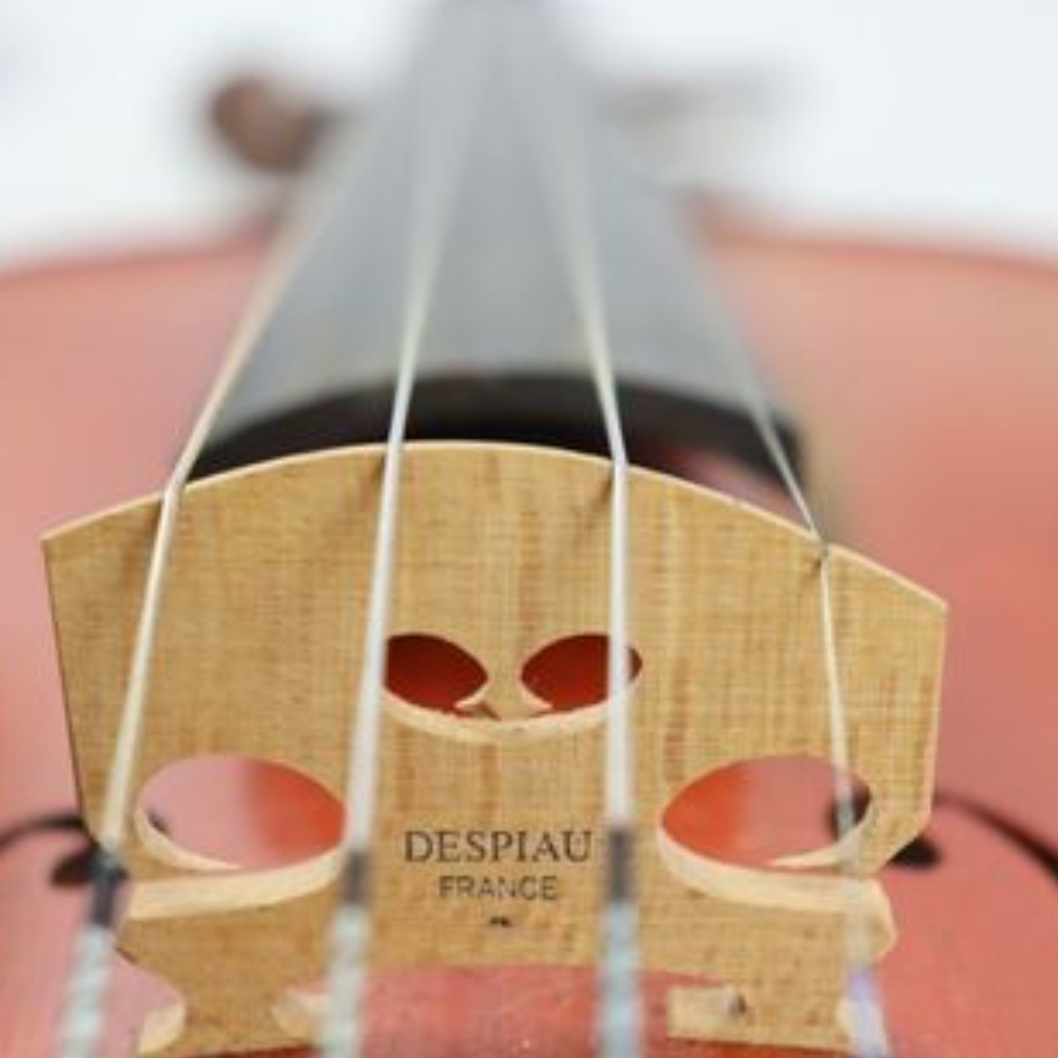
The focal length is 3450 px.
Is distance camera to the violin bridge smaller than 30cm?
Yes.
how much behind pixel (489, 764) is pixel (977, 434)
By about 10.3cm.
Quick sanity check: the bridge kidney-shaped hole located at (238, 812) more than 40cm out from the camera?
No.
How far from the camera would you say pixel (918, 1039) is?
The depth is 18.5cm.
Estimate depth: pixel (949, 503).
It's 26.6cm away.
